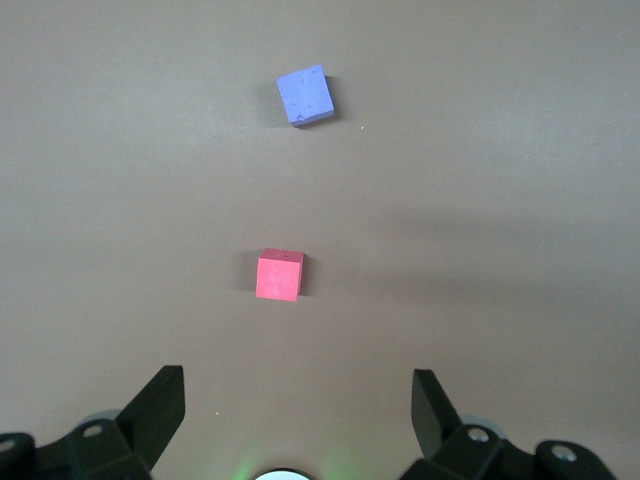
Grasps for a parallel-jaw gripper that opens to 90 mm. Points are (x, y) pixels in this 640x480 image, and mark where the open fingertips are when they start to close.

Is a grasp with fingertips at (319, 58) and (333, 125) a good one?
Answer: Yes

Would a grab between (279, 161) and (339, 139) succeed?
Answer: No

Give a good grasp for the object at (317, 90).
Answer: [[278, 107], [335, 89]]

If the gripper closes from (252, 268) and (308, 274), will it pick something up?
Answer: Yes

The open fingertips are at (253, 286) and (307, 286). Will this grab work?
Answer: Yes

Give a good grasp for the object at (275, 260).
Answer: [[253, 270], [307, 276]]

